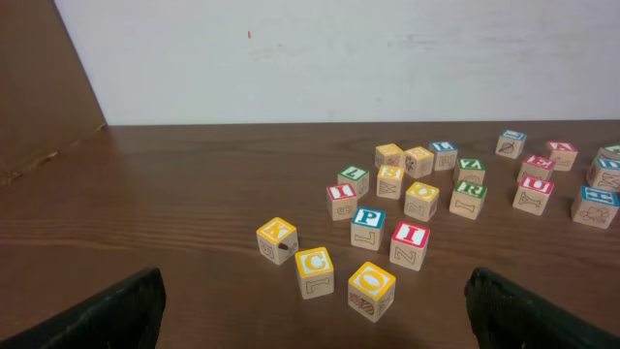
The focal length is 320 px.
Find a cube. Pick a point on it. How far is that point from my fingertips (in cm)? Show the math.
Where the fingertips would meet: pixel (309, 286), depth ≈ 9.5 cm
Cube: pixel (371, 281), depth ≈ 25.7 cm
Forward = object depth - fingertip depth = 25.7 - 9.5 = 16.2 cm
Right of the fingertips ≈ 4.9 cm
Down from the fingertips ≈ 5.3 cm
Distance = √(forward² + right² + down²) = √(16.2² + 4.9² + 5.3²) = 17.7 cm
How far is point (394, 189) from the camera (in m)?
0.388
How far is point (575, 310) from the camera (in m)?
0.255
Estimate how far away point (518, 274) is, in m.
0.289
